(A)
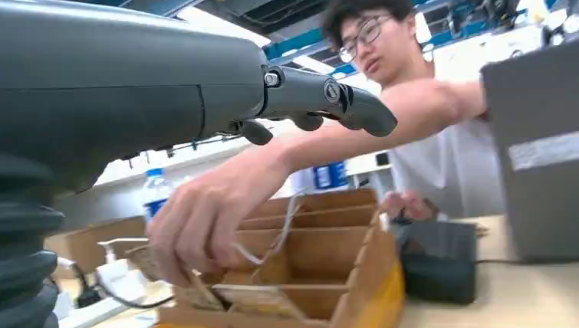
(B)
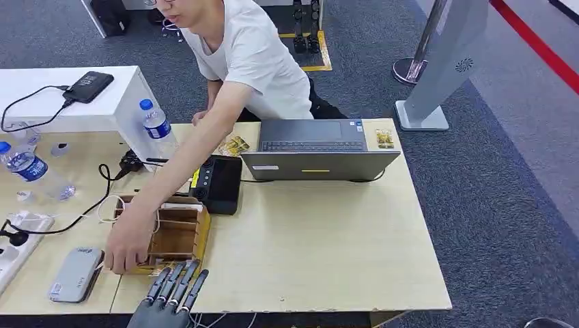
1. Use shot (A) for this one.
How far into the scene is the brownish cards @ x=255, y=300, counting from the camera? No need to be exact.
around 24 cm
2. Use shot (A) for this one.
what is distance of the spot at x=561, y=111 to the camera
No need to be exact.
around 31 cm
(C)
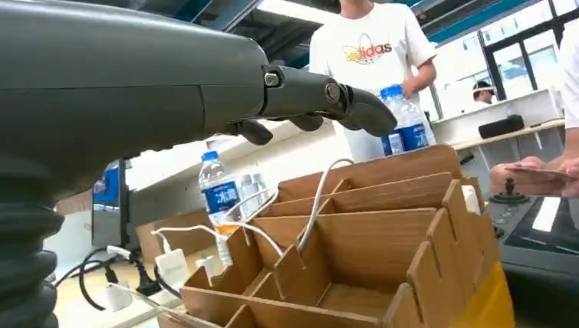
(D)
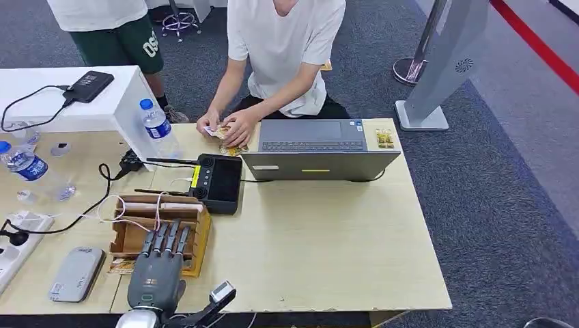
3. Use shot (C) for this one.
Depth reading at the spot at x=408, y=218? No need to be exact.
around 19 cm
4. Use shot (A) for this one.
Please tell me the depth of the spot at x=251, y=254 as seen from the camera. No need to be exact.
around 39 cm
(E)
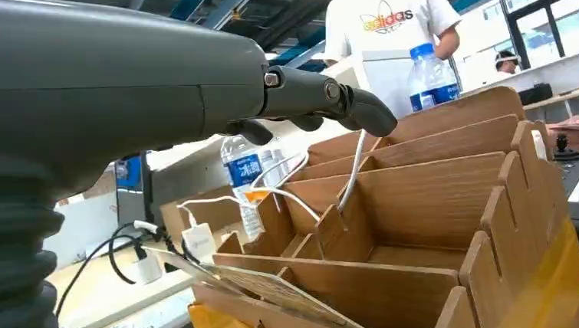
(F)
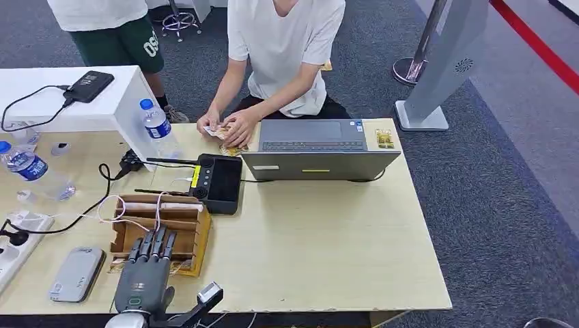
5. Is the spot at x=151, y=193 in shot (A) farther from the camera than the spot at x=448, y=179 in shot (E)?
yes
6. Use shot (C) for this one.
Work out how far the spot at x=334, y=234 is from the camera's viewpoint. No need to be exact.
around 23 cm
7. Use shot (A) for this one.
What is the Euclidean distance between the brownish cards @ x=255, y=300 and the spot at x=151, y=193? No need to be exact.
around 48 cm
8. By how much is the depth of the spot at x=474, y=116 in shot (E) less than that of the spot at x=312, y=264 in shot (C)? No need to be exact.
4 cm
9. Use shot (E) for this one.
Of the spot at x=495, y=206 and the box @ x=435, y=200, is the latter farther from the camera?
yes
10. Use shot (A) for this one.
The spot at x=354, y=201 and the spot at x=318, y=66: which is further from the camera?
the spot at x=318, y=66
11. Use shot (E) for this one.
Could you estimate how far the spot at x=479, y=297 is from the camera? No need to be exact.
around 11 cm
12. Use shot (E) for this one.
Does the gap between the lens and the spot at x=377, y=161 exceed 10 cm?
yes
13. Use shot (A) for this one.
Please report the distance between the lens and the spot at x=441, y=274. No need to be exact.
around 34 cm
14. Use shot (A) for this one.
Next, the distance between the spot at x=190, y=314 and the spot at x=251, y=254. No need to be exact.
around 10 cm
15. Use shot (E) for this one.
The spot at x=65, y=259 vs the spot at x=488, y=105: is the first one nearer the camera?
no
